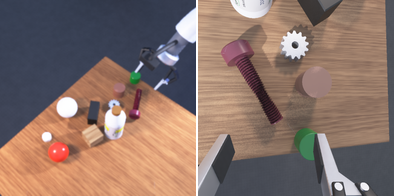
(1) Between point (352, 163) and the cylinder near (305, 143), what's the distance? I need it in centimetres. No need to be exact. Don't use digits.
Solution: One hundred twenty-three centimetres
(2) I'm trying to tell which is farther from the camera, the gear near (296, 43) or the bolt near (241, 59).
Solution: The gear
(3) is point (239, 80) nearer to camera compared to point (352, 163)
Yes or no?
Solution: Yes
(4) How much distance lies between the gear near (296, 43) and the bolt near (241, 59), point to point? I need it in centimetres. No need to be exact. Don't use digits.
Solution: Eight centimetres
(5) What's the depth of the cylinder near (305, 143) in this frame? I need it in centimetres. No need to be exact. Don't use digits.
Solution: Nineteen centimetres
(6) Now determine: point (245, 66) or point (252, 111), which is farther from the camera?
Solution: Point (252, 111)
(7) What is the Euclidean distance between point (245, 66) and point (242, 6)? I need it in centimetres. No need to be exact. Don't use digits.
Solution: Eight centimetres
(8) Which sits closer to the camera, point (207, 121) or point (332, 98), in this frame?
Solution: Point (207, 121)
